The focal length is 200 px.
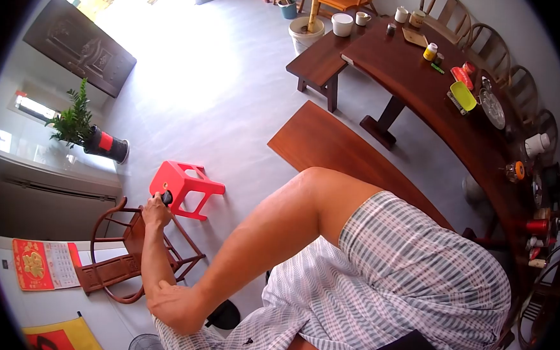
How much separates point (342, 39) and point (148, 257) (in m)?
1.682

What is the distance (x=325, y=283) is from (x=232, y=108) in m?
1.724

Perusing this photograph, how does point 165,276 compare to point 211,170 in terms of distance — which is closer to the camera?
point 165,276

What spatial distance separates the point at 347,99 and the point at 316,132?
0.942m

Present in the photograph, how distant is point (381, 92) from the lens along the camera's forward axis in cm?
159.6

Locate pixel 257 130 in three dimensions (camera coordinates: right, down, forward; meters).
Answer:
(-0.194, -0.375, 1.630)

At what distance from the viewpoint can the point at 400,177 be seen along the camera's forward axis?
93.4 centimetres

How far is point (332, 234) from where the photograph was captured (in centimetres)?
21.5

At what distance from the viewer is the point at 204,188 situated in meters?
1.312

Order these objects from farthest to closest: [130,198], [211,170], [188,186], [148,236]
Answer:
1. [130,198]
2. [211,170]
3. [188,186]
4. [148,236]

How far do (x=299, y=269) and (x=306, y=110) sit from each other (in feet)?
3.046

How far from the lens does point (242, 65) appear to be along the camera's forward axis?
5.687 ft

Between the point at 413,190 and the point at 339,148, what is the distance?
51.7 centimetres

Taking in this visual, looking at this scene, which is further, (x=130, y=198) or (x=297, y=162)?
(x=130, y=198)

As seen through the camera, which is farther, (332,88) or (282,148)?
(332,88)

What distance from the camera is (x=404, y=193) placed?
941 millimetres

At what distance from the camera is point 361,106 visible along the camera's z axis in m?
1.674

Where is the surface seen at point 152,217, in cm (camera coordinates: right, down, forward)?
(-37.1, 12.1, 47.2)

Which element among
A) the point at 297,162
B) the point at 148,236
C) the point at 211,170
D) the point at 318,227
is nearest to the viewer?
the point at 318,227

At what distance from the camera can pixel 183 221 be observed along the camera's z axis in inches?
59.89

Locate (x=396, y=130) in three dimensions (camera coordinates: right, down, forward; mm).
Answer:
(889, -345, 1288)

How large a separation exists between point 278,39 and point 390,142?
1507 mm

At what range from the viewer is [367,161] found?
958mm
